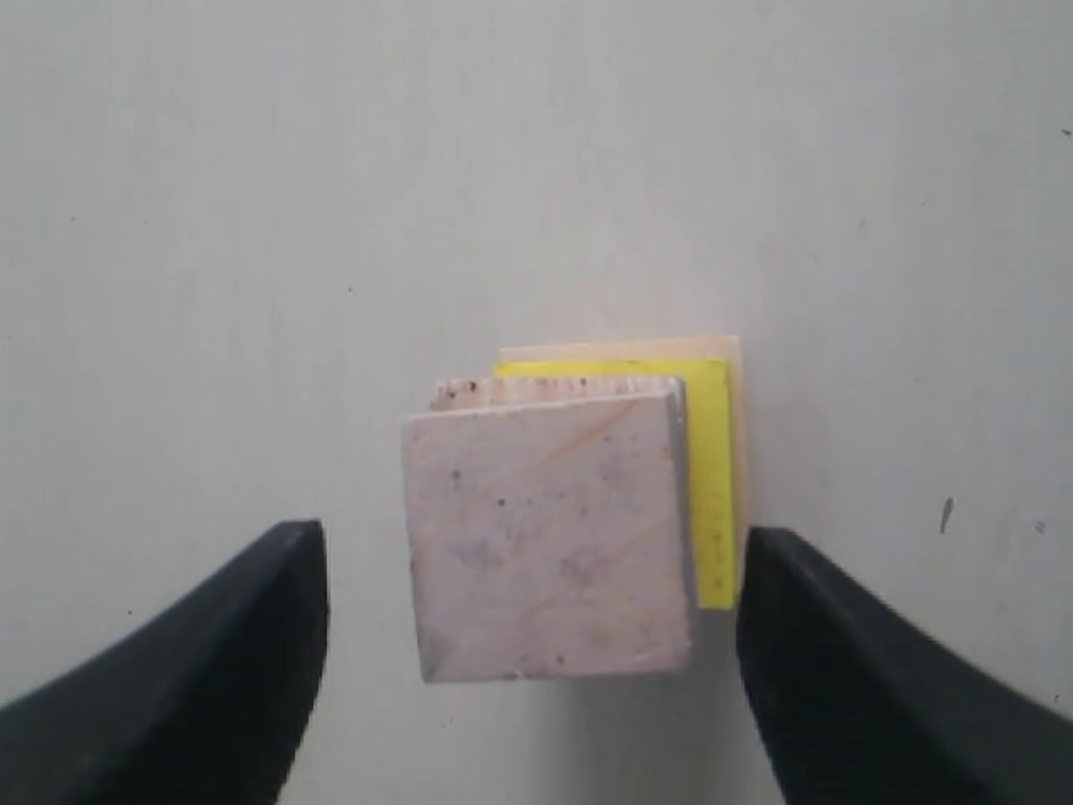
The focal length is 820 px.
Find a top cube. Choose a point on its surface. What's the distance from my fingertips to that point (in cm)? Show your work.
Where the fingertips would meet: at (545, 585), depth ≈ 12.0 cm
Top cube: at (552, 537), depth ≈ 11.9 cm
Forward = object depth − fingertip depth = 11.9 − 12.0 = -0.1 cm
Right of the fingertips ≈ 0.1 cm
Down from the fingertips ≈ -0.7 cm
Total distance = √(forward² + right² + down²) = √((-0.1)² + 0.1² + (-0.7)²) = 0.7 cm
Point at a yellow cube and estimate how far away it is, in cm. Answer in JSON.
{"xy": [716, 487], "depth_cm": 20.0}
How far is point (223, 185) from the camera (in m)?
0.393
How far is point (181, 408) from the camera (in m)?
0.392
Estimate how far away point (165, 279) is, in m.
0.398
